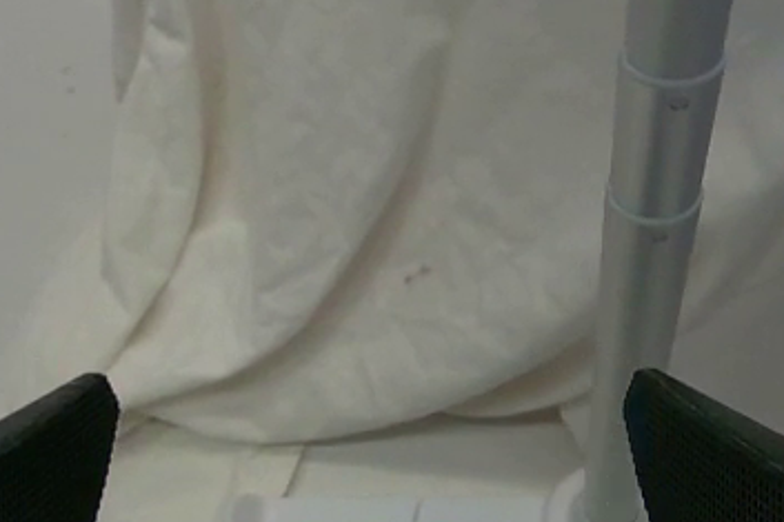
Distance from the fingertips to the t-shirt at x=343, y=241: 26.2 cm.
